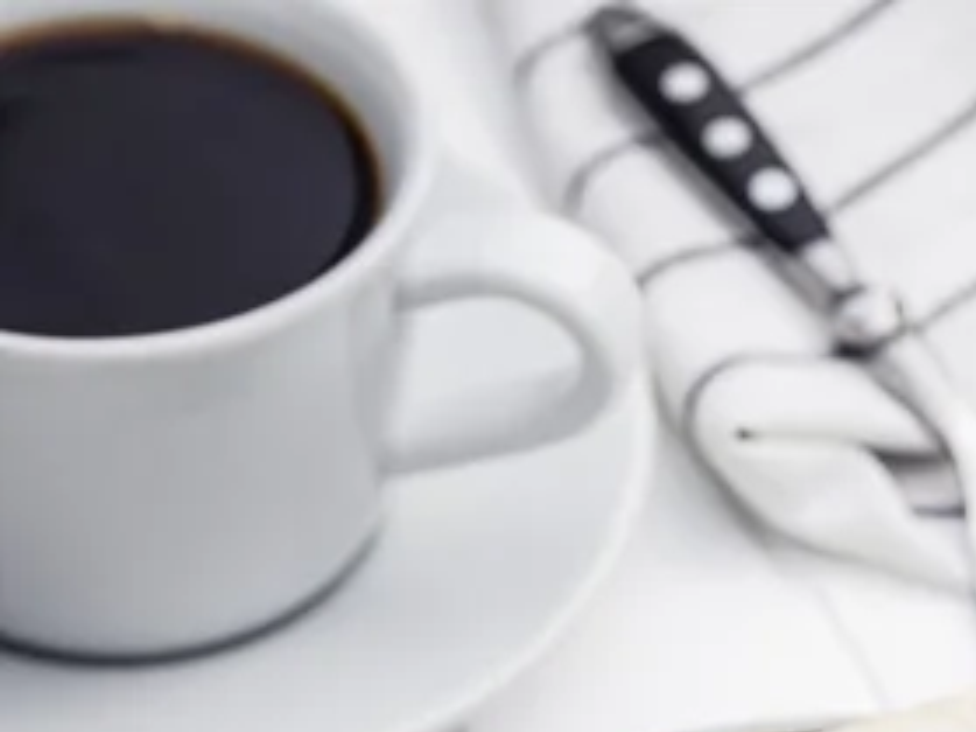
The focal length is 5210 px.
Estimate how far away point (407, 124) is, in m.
0.730
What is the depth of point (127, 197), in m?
0.723
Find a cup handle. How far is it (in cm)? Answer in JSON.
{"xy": [547, 288], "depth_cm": 72.5}
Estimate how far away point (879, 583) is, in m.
0.785
